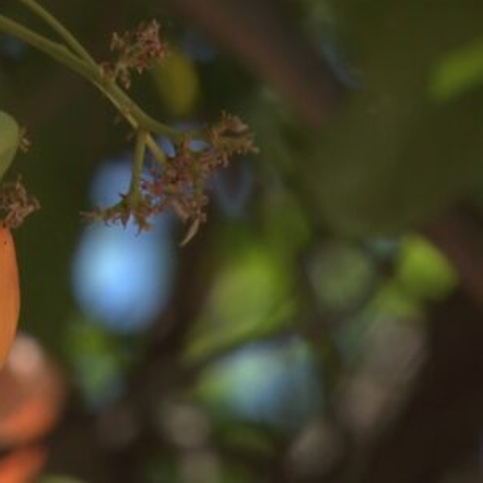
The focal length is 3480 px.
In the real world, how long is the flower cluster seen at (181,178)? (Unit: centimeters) ~4.9 centimetres
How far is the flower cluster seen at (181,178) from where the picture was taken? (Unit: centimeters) ~101.3 centimetres
